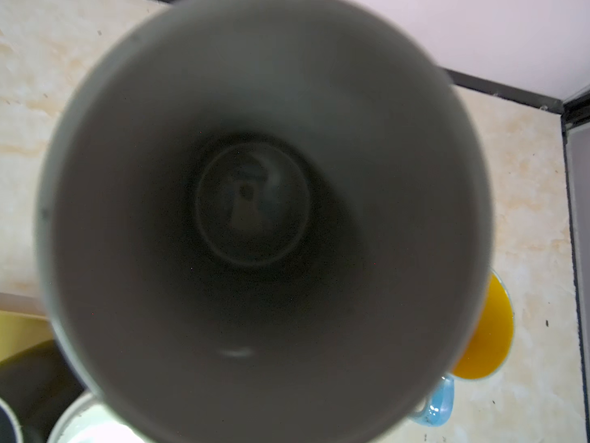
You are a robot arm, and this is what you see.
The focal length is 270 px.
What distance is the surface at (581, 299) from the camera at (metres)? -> around 0.411 m
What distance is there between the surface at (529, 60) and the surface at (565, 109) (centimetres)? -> around 12.2 cm
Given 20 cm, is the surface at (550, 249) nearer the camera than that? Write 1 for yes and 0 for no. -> 0
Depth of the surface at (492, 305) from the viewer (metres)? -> around 0.246 m
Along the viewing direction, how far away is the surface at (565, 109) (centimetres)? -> around 48.0 cm
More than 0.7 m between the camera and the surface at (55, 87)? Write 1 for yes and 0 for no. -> 0
